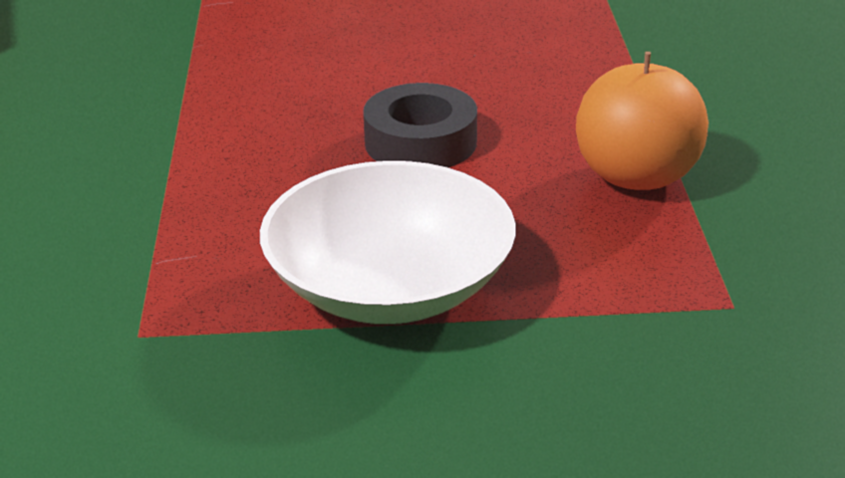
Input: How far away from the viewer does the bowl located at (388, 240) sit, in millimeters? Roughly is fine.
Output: 592
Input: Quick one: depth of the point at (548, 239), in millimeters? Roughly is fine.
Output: 597
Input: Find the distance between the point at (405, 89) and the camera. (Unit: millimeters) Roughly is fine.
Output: 677
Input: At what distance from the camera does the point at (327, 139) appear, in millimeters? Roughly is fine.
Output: 674
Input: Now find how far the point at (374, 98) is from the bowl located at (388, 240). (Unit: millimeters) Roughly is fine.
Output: 107
